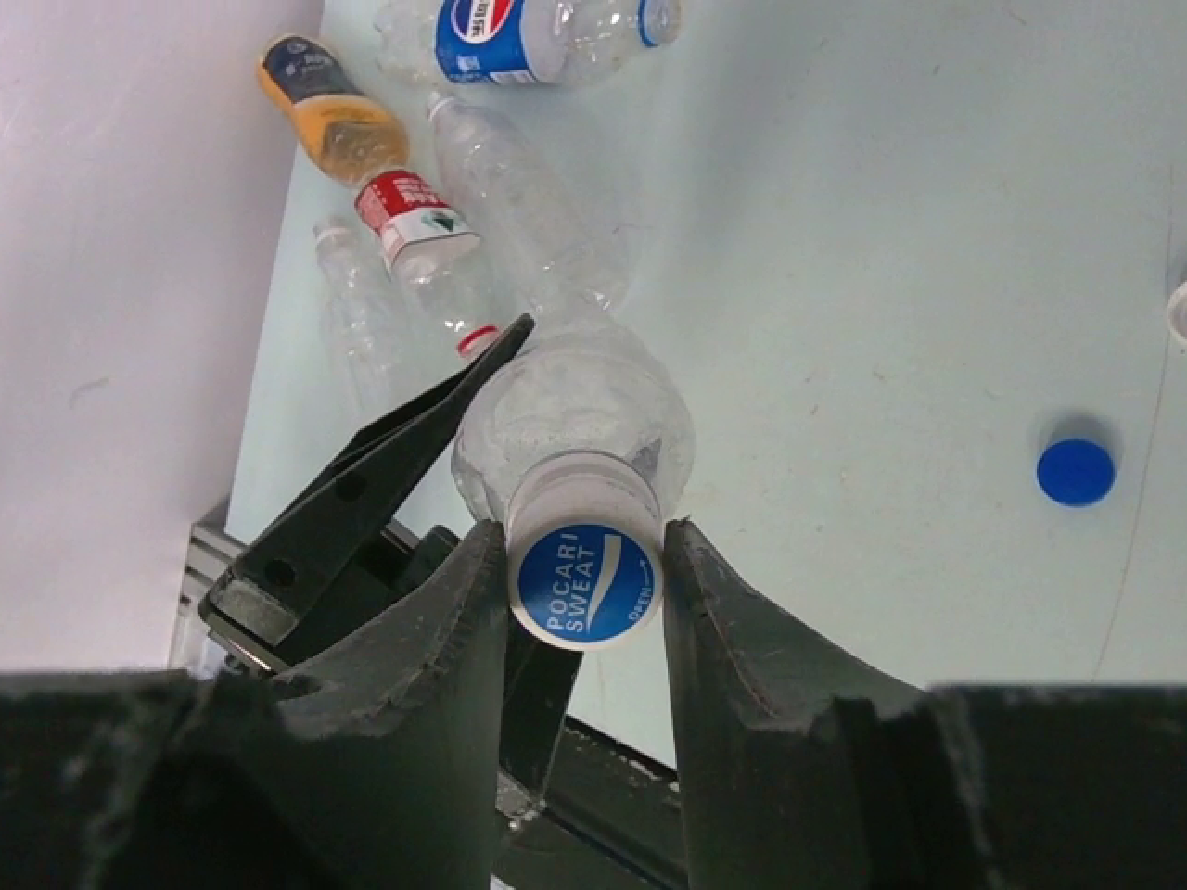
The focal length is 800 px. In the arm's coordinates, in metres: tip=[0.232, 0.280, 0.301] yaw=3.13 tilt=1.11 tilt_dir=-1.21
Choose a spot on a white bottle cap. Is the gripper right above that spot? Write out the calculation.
White bottle cap: pixel (587, 529)
Spot straight below the gripper: (587, 541)
Offset right in the picture ≈ 0.008 m
Offset up in the picture ≈ 0.002 m
Picture right, in the arm's axes = (cos(yaw), sin(yaw)) = (cos(3.13), sin(3.13)) = (-1.000, 0.012)
Picture up, in the arm's axes = (-sin(yaw), cos(yaw)) = (-0.012, -1.000)
Move = offset right × picture right + offset up × picture up = 0.008 × (-1.000, 0.012) + 0.002 × (-0.012, -1.000) = (-0.008, -0.002) m
Goal = tip + move = (0.232, 0.280) + (-0.008, -0.002) = (0.224, 0.278) m
Length of the move = √((-0.008)² + (-0.002)²) = 0.008 m
Lined up (within 0.02 m)? 0.008 < 0.02, so yes
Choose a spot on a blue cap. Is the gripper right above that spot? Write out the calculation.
Blue cap: pixel (1072, 464)
Spot straight below the gripper: (587, 541)
Offset right in the picture ≈ 0.053 m
Offset up in the picture ≈ 0.027 m
Picture right, in the arm's axes = (cos(yaw), sin(yaw)) = (cos(3.13), sin(3.13)) = (-1.000, 0.012)
Picture up, in the arm's axes = (-sin(yaw), cos(yaw)) = (-0.012, -1.000)
Move = offset right × picture right + offset up × picture up = 0.053 × (-1.000, 0.012) + 0.027 × (-0.012, -1.000) = (-0.053, -0.026) m
Goal = tip + move = (0.232, 0.280) + (-0.053, -0.026) = (0.179, 0.254) m
Length of the move = √((-0.053)² + (-0.026)²) = 0.059 m
Lined up (within 0.02 m)? 0.059 ≥ 0.02, so no
